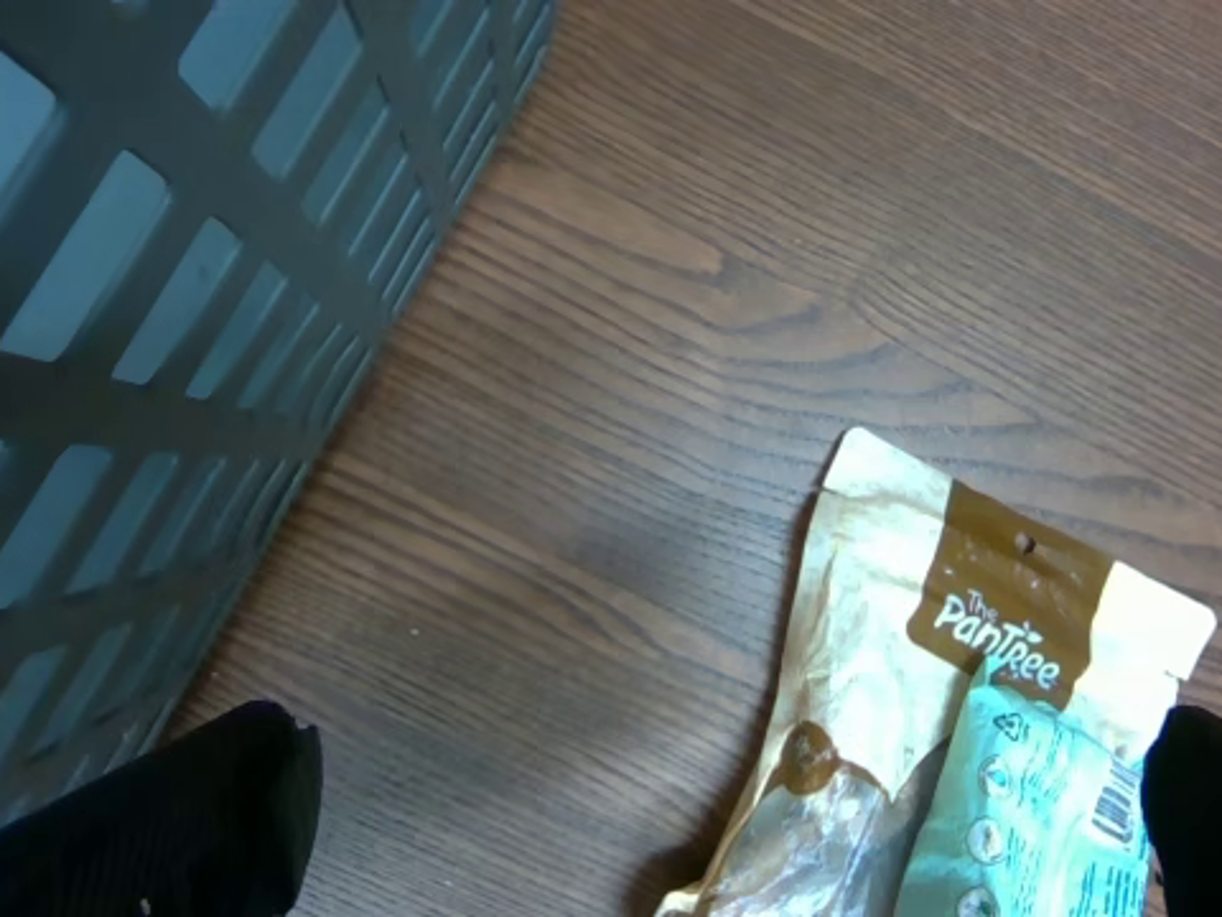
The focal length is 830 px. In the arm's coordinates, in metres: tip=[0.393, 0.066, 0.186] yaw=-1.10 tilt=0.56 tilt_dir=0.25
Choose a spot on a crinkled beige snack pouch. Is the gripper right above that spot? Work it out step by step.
Crinkled beige snack pouch: at (950, 589)
Going straight down, the gripper lands at: (625, 606)
Error right in the image ≈ 0.109 m
Error up in the image ≈ 0.007 m
Image right, in the arm's axes = (cos(yaw), sin(yaw)) = (cos(-1.10), sin(-1.10)) = (0.454, -0.891)
Image up, in the arm's axes = (-sin(yaw), cos(yaw)) = (0.891, 0.454)
Move = error right × image right + error up × image up = 0.109 × (0.454, -0.891) + 0.007 × (0.891, 0.454) = (0.056, -0.094) m
Goal = tip + move = (0.393, 0.066) + (0.056, -0.094) = (0.449, -0.028) m
Distance to move = √(0.056² + (-0.094)²) = 0.109 m
Lined up (within 0.02 m)? 0.109 ≥ 0.02, so no
